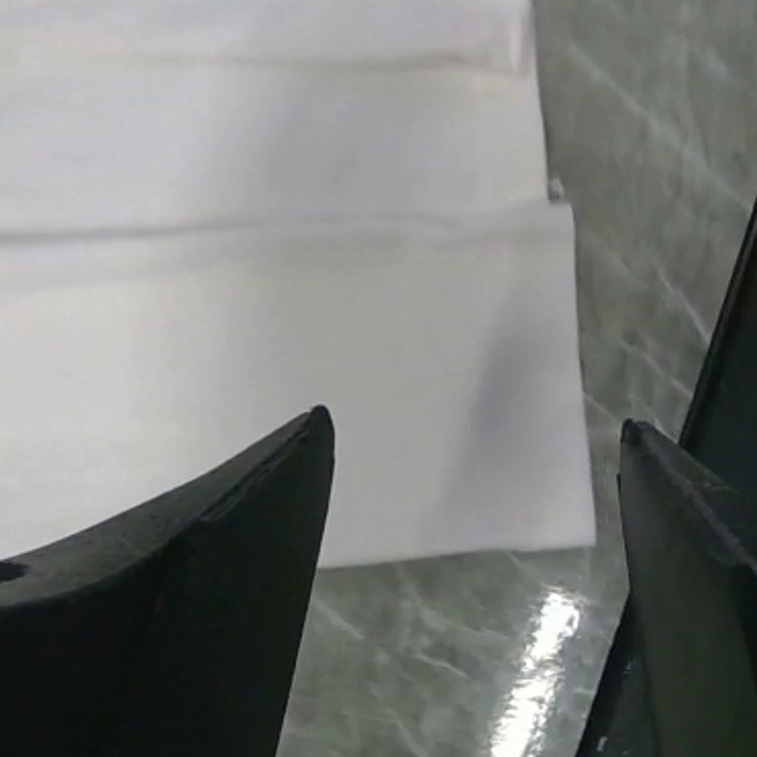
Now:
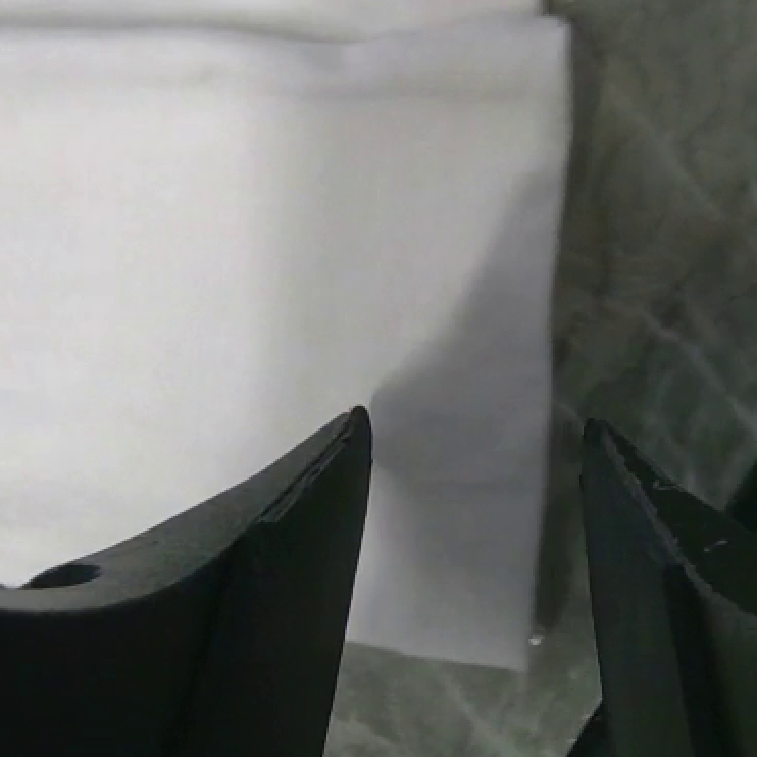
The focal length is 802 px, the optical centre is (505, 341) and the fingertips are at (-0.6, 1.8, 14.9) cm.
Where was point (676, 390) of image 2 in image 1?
[641, 378]
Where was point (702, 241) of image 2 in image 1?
[640, 300]
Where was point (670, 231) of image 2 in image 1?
[624, 297]
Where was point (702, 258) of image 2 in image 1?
[642, 308]
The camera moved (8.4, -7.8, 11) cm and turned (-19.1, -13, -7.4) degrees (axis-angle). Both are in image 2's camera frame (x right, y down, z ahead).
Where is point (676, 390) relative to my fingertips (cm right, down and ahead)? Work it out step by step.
Same point in image 1: (641, 378)
Lens distortion: small
Without the rotation = (641, 378) rotated by (19.1, 13, 7.4) degrees = (862, 129)
Disparity in y = 129 − 390 = -261 px
Pixels from centre = 129 − 341 = -212 px
Depth = (focal length × move down − pixels from centre × move ahead) ÷ disparity = (802 × (-7.8) − (-212) × 11) ÷ (-261) = (-6255.6 − (-2332)) ÷ (-261) = -3923.6 ÷ (-261) = 15.0 cm
Right of the camera = (x − centre x) × depth ÷ focal length = (676 − 505) × 15.0 ÷ 802 = 3.2 cm
Down from the camera = (y − centre y) × depth ÷ focal length = (390 − 341) × 15.0 ÷ 802 = 0.9 cm
Offset = (right, down, depth) − fingertips = (3.2, 0.9, 15.0) − (-0.6, 1.8, 14.9) = (3.8, -0.9, 0.1) cm
Would the fingertips close on that exact spot? maybe
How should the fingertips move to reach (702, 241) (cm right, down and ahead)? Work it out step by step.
Same point in image 1: (640, 300)
Lens distortion: small
Without the rotation = (640, 300) rotated by (19.1, 13, 7.4) degrees = (882, 37)
Disparity in y = 37 − 241 = -204 px
Pixels from centre = 37 − 341 = -304 px
Depth = (focal length × move down − pixels from centre × move ahead) ÷ disparity = (802 × (-7.8) − (-304) × 11) ÷ (-204) = (-6255.6 − (-3344)) ÷ (-204) = -2911.6 ÷ (-204) = 14.3 cm
Right of the camera = (x − centre x) × depth ÷ focal length = (702 − 505) × 14.3 ÷ 802 = 3.5 cm
Down from the camera = (y − centre y) × depth ÷ focal length = (241 − 341) × 14.3 ÷ 802 = -1.8 cm
Offset = (right, down, depth) − fingertips = (3.5, -1.8, 14.3) − (-0.6, 1.8, 14.9) = (4.1, -3.6, -0.6) cm
Would the fingertips close on that exact spot? no
